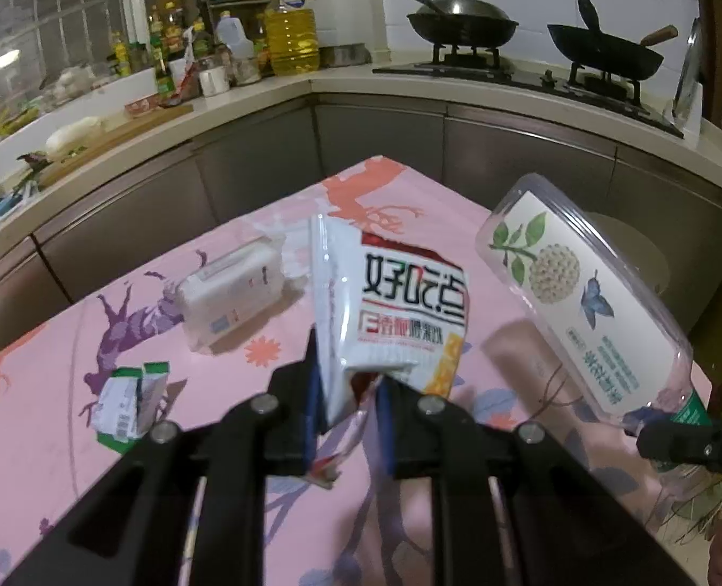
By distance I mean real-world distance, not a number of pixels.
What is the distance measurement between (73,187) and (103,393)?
419mm

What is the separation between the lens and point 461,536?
43mm

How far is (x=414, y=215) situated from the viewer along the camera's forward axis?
40.9 centimetres

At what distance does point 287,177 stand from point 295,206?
1.451 feet

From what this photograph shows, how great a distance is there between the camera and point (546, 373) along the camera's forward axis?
0.797ft

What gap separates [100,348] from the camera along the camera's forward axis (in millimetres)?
281

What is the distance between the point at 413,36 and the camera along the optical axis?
957 mm

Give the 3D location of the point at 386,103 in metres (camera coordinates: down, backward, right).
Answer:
(-0.442, -0.683, 0.065)

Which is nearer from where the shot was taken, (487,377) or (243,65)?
(487,377)

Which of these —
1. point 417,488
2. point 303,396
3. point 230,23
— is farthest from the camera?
point 230,23

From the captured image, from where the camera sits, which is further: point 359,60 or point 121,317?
point 359,60

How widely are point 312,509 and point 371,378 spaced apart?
0.15 meters

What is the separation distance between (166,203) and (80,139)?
0.39 metres

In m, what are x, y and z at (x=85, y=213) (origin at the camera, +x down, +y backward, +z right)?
(-0.134, -0.432, -0.502)

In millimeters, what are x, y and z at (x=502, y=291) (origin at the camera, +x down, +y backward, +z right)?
(1, -308, 141)

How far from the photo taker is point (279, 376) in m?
0.09

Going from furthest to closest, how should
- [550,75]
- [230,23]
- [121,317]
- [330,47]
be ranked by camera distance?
[330,47]
[230,23]
[550,75]
[121,317]

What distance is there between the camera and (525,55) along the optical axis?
0.79 meters

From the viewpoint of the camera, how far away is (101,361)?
0.27m

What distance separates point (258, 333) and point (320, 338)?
217mm

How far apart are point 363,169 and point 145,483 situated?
0.51 meters

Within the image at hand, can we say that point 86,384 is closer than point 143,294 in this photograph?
Yes

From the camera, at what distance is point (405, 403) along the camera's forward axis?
8.4 cm
